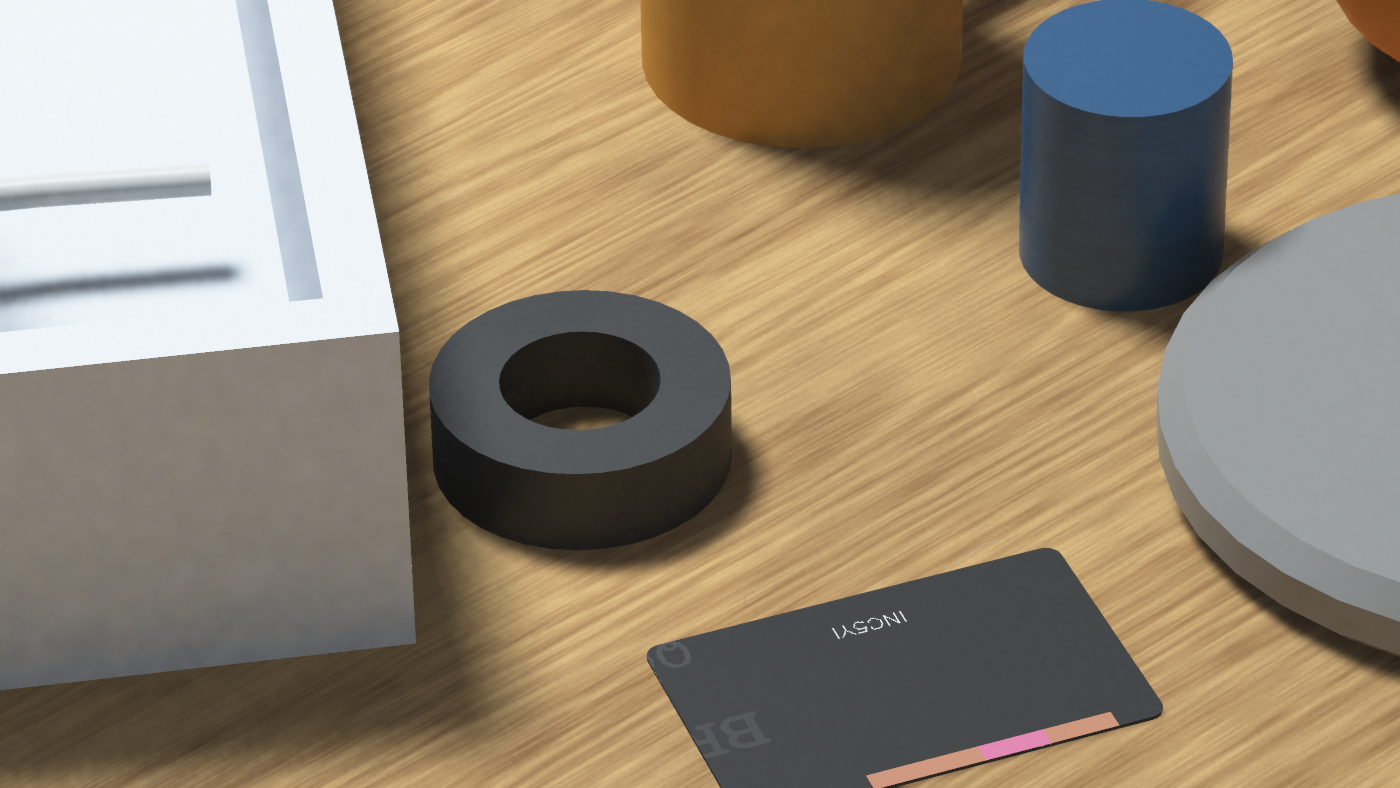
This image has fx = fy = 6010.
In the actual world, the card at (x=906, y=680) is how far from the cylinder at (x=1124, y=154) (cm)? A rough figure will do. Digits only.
13

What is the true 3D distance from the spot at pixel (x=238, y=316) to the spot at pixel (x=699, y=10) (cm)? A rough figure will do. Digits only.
19

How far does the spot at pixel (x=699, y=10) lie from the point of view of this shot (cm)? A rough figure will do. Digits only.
127

